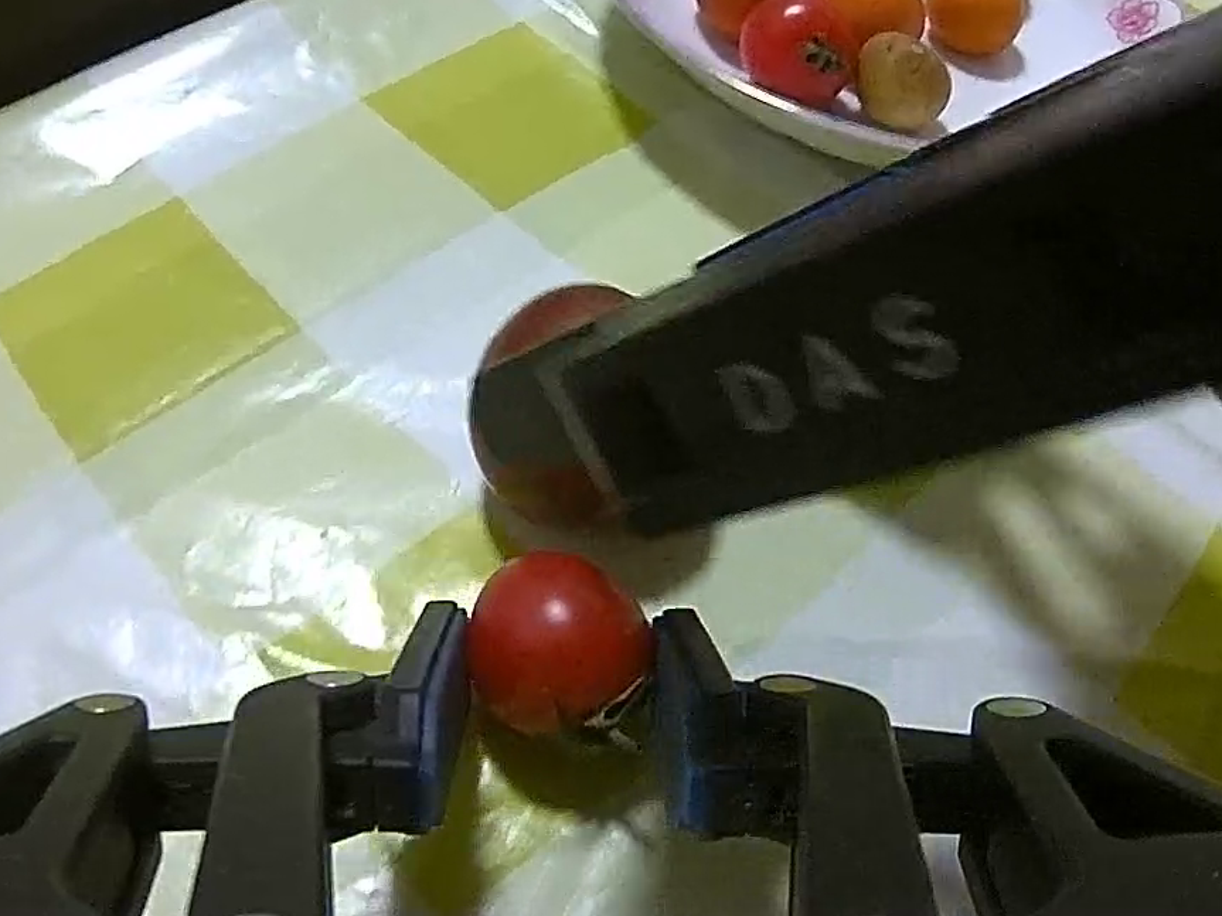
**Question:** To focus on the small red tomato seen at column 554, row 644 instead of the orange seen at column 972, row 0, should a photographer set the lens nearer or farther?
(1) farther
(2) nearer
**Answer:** (2)

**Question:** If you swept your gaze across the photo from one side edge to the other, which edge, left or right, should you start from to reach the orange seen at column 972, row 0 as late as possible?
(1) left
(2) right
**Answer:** (1)

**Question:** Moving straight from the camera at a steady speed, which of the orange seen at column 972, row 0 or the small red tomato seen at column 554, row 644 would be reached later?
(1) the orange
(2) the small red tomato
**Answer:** (1)

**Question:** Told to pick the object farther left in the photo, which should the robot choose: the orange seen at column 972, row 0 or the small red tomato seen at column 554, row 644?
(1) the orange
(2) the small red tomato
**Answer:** (2)

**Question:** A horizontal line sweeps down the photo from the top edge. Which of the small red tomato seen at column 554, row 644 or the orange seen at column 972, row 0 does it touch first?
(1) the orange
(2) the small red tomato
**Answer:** (1)

